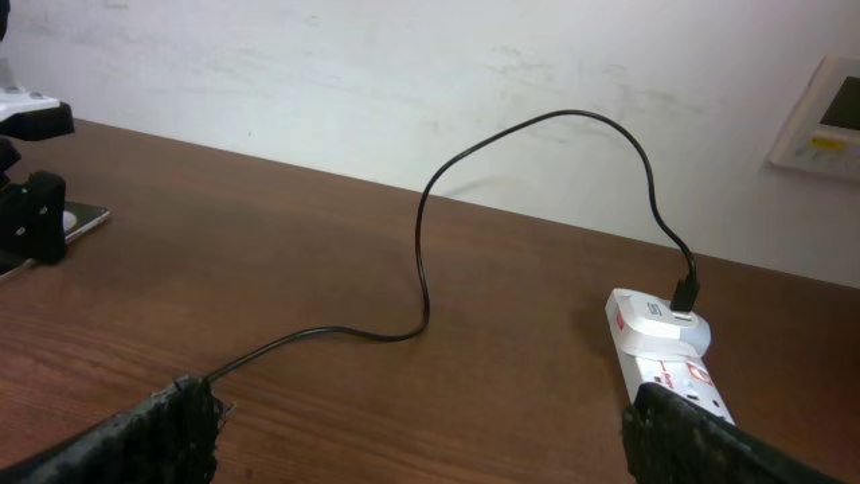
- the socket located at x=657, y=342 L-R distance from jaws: right 18cm
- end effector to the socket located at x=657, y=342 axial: 21cm
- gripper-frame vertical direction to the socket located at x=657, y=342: down
